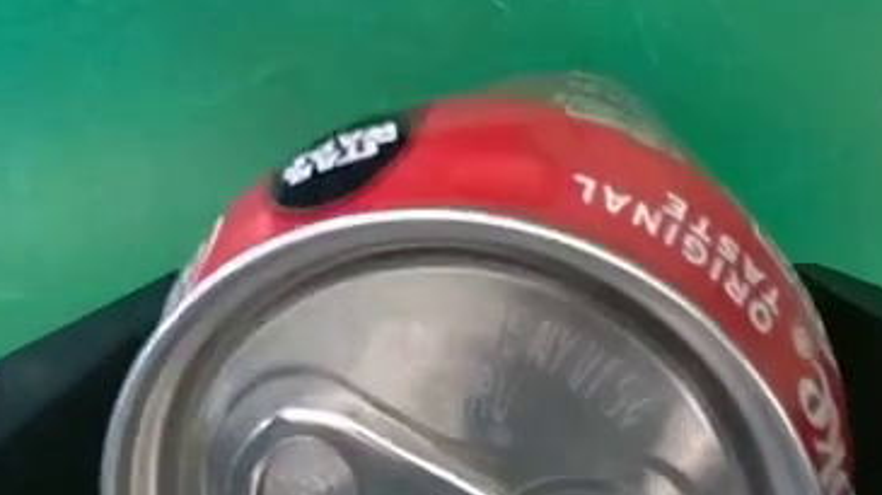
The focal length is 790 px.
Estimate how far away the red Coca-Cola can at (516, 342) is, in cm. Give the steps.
Physical size ≈ 6.4 cm
Opposite edges: (151, 342), (825, 342)
Size in the image = 825 − 151 = 674 px
Distance from the camera = focal length × physical size ÷ size in the image = 790 × 6.4 ÷ 674 = 7.5 cm
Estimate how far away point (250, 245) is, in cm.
7.0
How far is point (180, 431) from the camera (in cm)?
7.5
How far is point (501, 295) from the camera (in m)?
0.068
